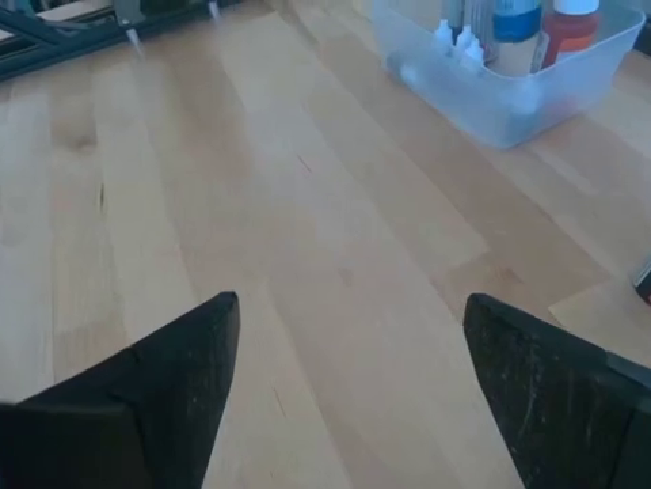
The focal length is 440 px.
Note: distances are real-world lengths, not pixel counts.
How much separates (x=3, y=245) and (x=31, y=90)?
25.3 centimetres

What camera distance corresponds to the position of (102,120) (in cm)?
43.6

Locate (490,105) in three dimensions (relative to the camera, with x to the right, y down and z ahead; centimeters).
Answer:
(12.0, -10.1, 31.9)

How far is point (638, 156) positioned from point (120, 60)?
535mm

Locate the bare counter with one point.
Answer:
(195, 177)

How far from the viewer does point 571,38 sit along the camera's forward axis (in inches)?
11.96

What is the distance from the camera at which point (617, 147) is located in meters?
0.324

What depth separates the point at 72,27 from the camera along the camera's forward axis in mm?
523

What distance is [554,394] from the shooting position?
0.245 ft

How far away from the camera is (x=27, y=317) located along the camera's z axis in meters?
0.293

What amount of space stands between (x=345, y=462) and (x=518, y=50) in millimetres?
393

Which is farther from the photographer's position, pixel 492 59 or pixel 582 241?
pixel 492 59

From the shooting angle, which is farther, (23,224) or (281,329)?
(23,224)

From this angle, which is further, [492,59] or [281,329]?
[492,59]

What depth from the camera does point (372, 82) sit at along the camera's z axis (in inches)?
16.37

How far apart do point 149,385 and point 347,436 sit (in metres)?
0.184

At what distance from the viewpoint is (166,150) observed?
1.286 ft

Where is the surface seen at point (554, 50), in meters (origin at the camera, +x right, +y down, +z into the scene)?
(0.163, -0.139, 0.313)
